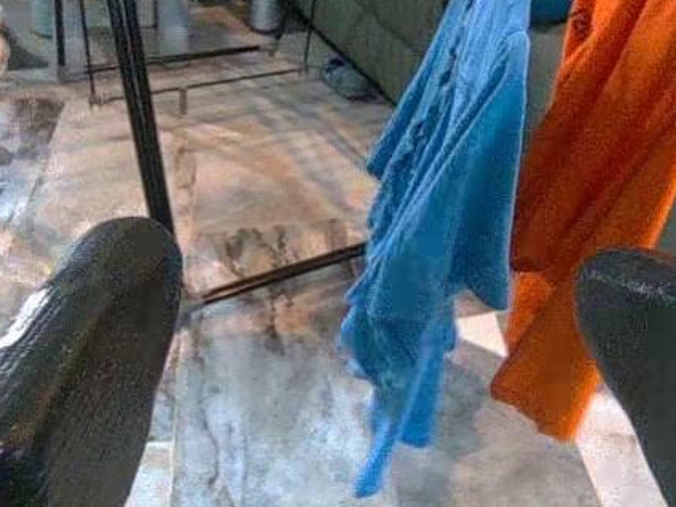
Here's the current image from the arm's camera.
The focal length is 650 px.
How far off is pixel <598, 319> from whoever took this picture, in cm? Leave out the unit. 9.9
Quick one: pixel <396, 128> or pixel <268, 335>, which is farther out from the camera? pixel <268, 335>
Pixel <161, 286> — depth, in cm? Leave out the unit. 9.2
At what distance from the camera does pixel <294, 327> appear, in cm? Leave out the unit. 109.0
Camera-wise, pixel <45, 145> or pixel <499, 278>, which is closer? pixel <499, 278>
If I drew a straight line from pixel <161, 286> to pixel <45, 145>, how long would it be, in cm? Leave out the unit. 137.2
